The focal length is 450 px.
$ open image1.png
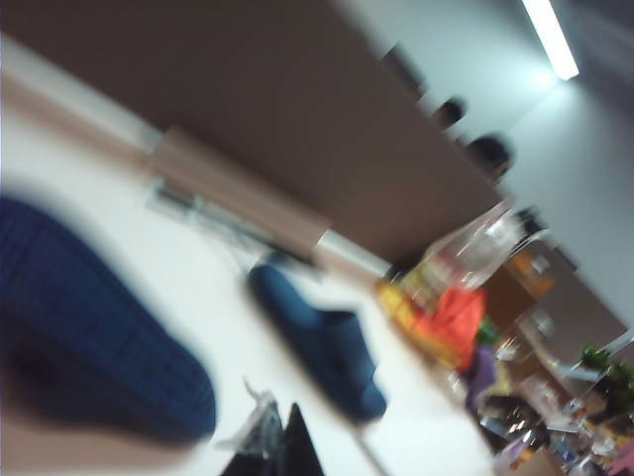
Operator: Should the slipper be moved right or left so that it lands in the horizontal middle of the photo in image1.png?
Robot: Right
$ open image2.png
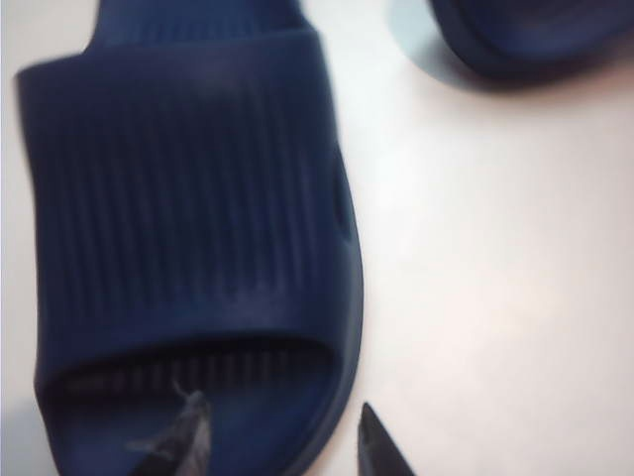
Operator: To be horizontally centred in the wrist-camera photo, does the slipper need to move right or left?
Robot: Left
